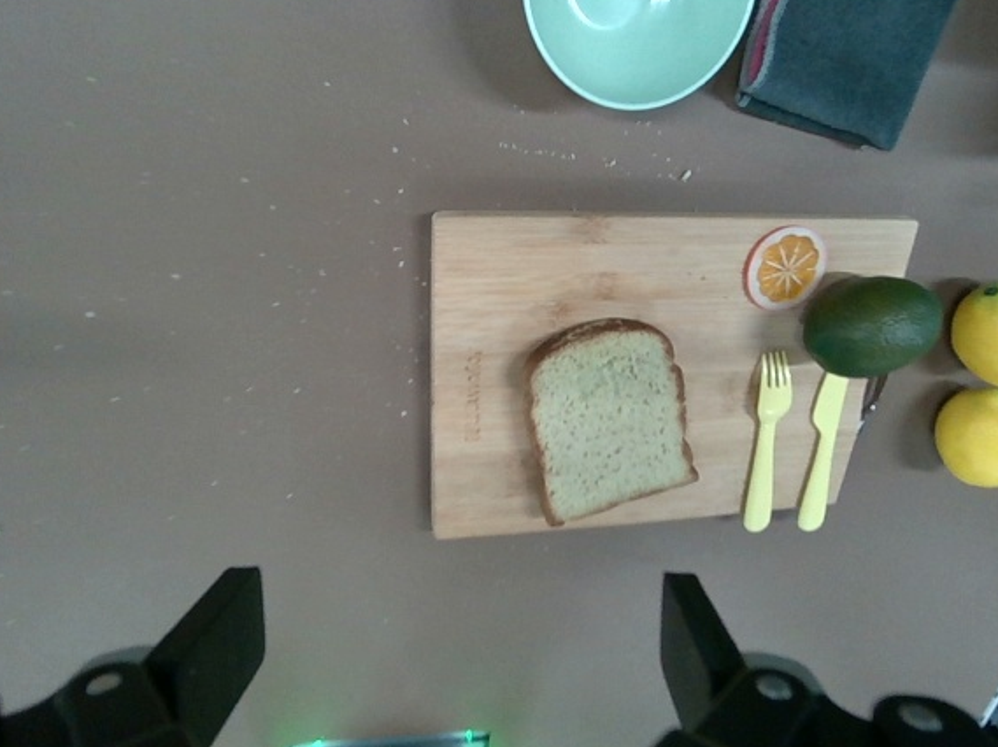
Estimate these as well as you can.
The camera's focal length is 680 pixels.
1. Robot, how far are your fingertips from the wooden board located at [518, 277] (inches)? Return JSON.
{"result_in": 11}
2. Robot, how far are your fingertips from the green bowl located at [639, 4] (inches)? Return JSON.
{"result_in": 13}
